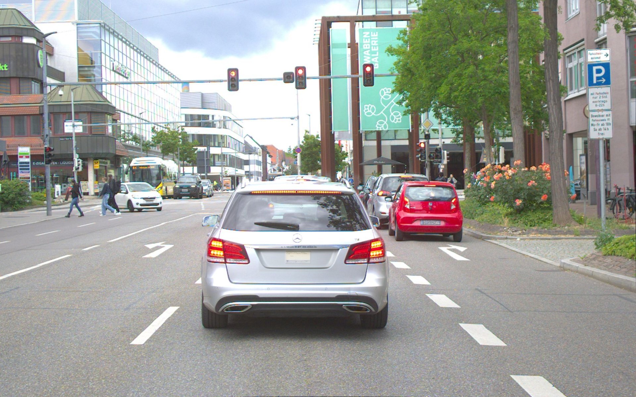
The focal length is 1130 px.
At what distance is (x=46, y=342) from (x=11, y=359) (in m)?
1.04

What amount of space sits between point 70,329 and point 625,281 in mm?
8474

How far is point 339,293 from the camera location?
33.2ft

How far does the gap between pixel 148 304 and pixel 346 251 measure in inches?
156

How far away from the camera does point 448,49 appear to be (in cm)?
3942

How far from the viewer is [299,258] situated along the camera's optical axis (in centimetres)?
1022

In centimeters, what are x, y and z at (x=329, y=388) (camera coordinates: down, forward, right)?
(139, 818, 10)

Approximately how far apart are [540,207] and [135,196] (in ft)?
92.2

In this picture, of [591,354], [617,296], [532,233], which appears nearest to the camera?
[591,354]

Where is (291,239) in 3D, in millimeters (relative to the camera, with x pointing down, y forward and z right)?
(404, 10223, -222)

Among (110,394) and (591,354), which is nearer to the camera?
(110,394)

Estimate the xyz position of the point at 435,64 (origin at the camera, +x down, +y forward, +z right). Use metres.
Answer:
(-4.61, 40.29, 4.24)

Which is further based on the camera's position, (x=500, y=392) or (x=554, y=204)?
(x=554, y=204)

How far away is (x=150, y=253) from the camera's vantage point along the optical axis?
22.1 meters

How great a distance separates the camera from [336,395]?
7927 millimetres

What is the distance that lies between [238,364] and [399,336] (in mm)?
2184

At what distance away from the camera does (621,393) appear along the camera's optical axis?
8.16m

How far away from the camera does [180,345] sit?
1022 cm

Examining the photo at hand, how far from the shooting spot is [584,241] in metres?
26.5

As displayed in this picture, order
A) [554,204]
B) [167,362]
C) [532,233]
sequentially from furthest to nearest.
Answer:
[554,204] → [532,233] → [167,362]

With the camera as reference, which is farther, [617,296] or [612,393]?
[617,296]

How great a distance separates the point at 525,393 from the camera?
805cm

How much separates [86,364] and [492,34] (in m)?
32.6
